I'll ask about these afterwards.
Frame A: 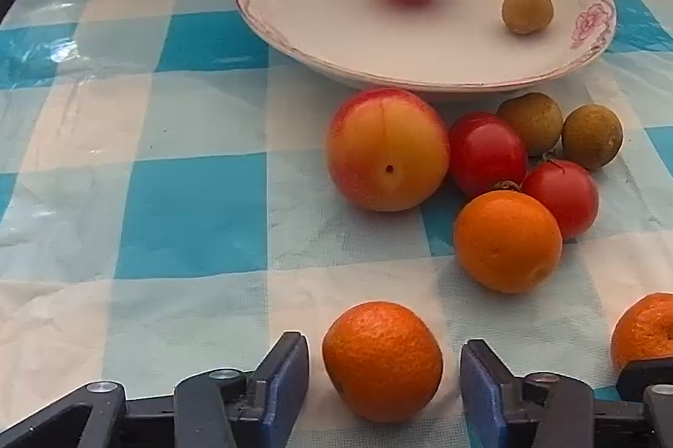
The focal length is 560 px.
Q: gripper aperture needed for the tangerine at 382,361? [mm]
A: roughly 33 millimetres
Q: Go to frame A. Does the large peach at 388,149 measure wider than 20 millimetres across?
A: yes
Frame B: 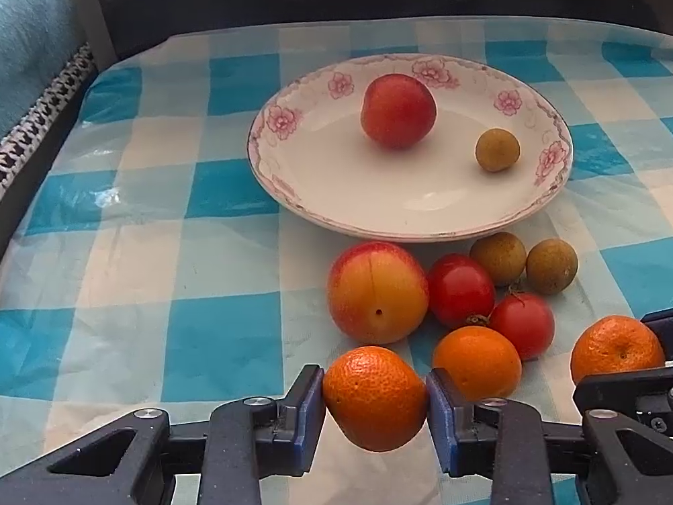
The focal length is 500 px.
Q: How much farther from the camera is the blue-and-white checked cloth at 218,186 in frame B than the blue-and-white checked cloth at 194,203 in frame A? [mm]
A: 92 millimetres
